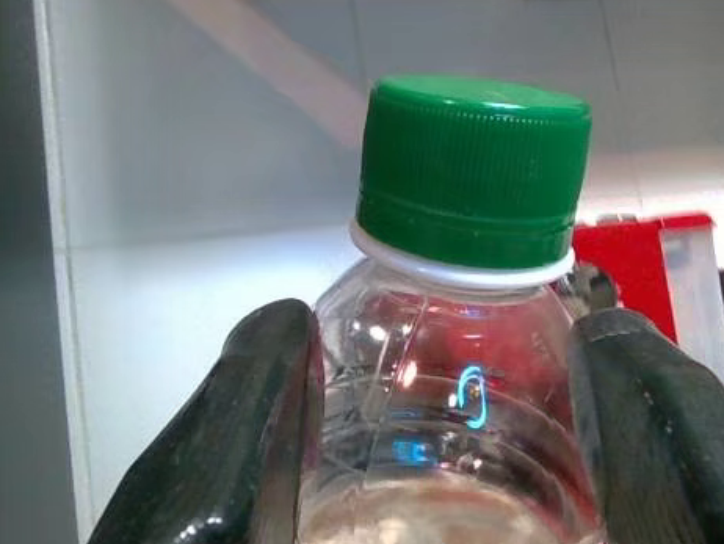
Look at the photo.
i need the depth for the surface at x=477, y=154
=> The image puts the surface at x=477, y=154 at a depth of 0.071 m.
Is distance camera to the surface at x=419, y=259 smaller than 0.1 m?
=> yes
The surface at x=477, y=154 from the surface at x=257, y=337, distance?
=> Going straight from the surface at x=477, y=154 to the surface at x=257, y=337 covers 0.037 m.
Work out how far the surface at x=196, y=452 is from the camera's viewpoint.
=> Judging by eye, the surface at x=196, y=452 is 0.063 m from the camera.
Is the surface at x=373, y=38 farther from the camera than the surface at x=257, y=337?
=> yes
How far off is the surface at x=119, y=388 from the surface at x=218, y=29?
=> The straight-line distance between the surface at x=218, y=29 and the surface at x=119, y=388 is 0.315 m.
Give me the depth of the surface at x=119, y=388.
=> The depth of the surface at x=119, y=388 is 0.514 m.
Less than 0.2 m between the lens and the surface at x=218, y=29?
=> no
